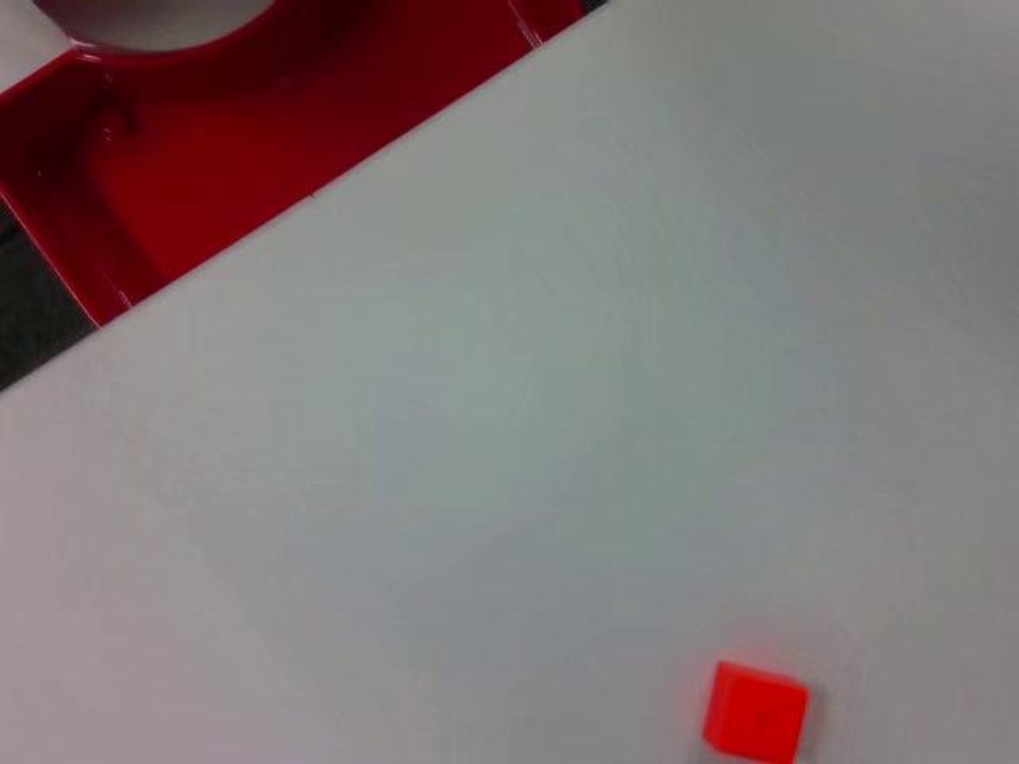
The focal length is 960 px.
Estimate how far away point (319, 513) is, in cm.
19.0
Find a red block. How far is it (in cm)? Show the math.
Position in the image: (758, 709)
Edges: (711, 704), (801, 725)
Size in pixels = sqrt((801 - 711)^2 + (725 - 704)^2) = 92 px
Actual size ≈ 1.7 cm
Depth = focal length * actual size / size in pixels = 960 * 1.7 / 92 = 17.7 cm
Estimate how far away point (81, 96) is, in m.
0.621
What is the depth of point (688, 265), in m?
0.198
